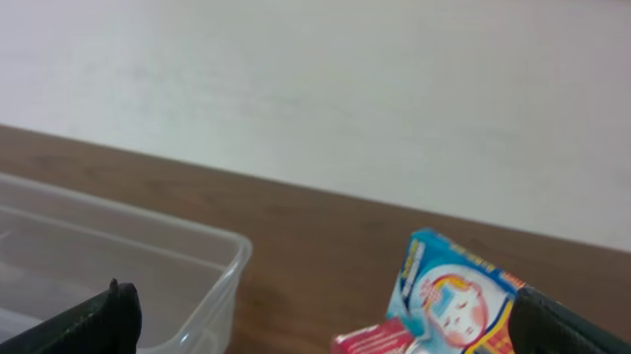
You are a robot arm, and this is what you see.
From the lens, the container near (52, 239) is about 354 millimetres away.
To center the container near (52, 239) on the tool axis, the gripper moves 261 millimetres left and 128 millimetres down.
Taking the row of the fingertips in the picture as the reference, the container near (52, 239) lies above it.
